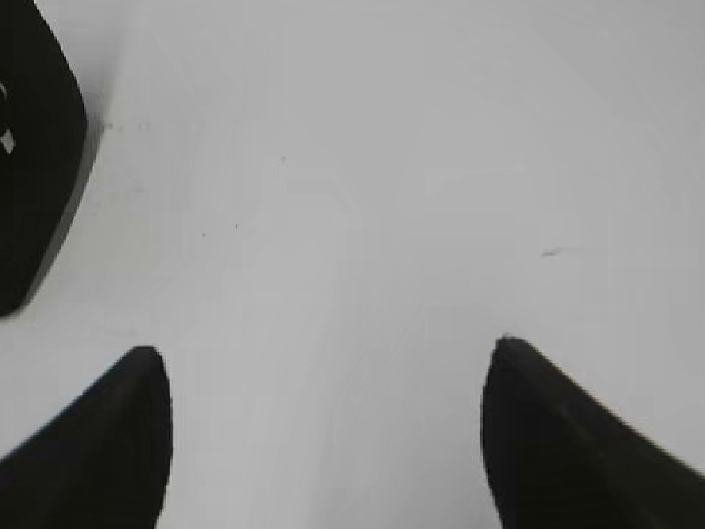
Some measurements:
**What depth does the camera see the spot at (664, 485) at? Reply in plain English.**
It's roughly 7.8 cm from the lens.

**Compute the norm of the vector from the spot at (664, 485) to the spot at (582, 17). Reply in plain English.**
About 46.2 cm.

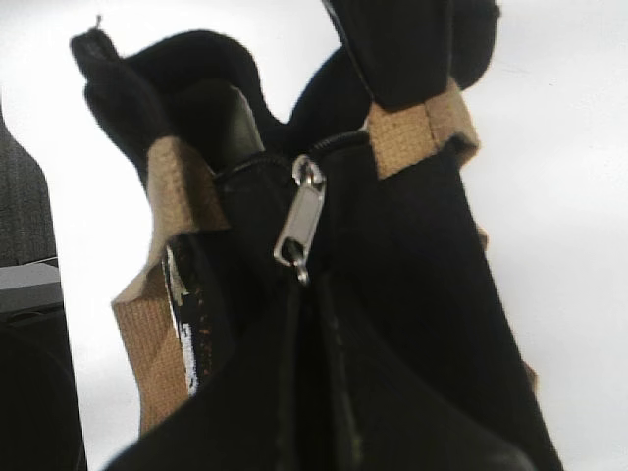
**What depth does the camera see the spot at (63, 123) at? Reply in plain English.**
It's roughly 30.9 cm from the lens.

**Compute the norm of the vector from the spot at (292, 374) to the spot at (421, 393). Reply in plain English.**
About 2.1 cm.

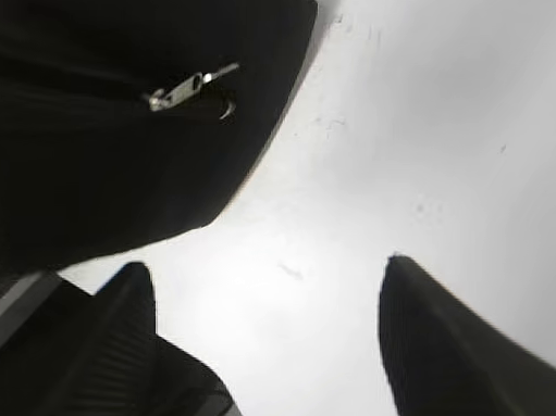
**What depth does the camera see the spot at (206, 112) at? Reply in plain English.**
It's roughly 21.6 cm from the lens.

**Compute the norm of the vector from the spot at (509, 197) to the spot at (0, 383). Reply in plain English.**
About 25.2 cm.

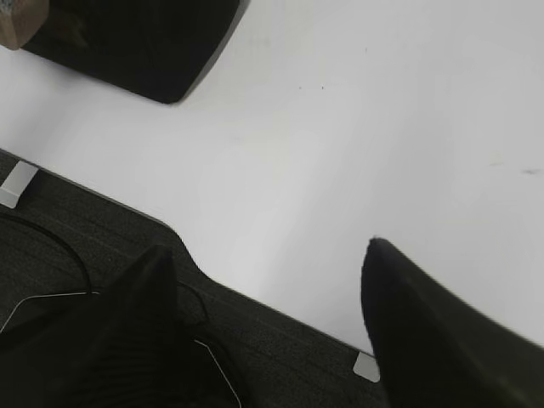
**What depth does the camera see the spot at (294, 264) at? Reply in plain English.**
It's roughly 28.2 cm from the lens.

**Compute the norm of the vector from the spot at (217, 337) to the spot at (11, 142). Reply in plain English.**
About 90.3 cm.

